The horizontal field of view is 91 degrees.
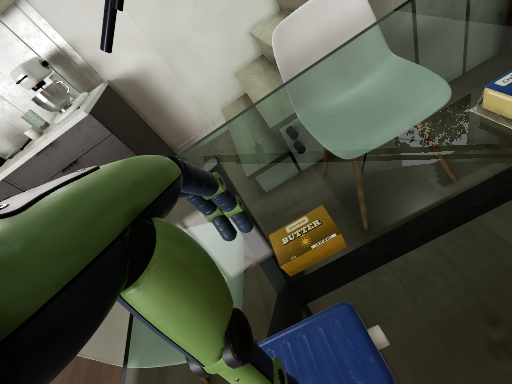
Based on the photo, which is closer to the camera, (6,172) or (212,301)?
(212,301)

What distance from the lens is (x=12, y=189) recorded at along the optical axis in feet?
5.686

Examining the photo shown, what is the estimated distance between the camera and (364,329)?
0.274 m

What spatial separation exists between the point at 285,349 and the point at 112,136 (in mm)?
1784

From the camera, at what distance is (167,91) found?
7.015ft

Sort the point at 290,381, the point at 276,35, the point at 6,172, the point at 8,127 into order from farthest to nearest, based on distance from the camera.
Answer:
1. the point at 8,127
2. the point at 6,172
3. the point at 276,35
4. the point at 290,381

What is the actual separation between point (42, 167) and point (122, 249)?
7.060 feet

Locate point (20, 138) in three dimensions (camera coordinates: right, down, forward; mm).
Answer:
(-1951, -443, 2081)

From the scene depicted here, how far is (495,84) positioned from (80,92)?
2451 millimetres

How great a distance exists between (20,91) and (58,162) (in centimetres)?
72.9

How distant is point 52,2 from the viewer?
163.7 cm

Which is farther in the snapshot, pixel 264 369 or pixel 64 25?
pixel 64 25

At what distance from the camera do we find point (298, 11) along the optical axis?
0.974 metres

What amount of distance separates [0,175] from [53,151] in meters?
0.364

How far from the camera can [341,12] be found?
988 mm

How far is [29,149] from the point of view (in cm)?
165.3

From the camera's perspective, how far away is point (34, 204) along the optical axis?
0.060 m

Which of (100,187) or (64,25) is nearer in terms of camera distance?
(100,187)

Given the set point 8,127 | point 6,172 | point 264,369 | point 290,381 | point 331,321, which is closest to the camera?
point 264,369

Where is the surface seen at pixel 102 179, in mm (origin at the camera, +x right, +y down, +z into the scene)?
(-48, -4, 78)

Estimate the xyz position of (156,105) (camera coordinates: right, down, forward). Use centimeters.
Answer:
(-86.6, -75.3, 218.7)

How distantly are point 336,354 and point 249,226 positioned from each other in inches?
7.09

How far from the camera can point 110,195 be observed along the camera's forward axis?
2.87 inches
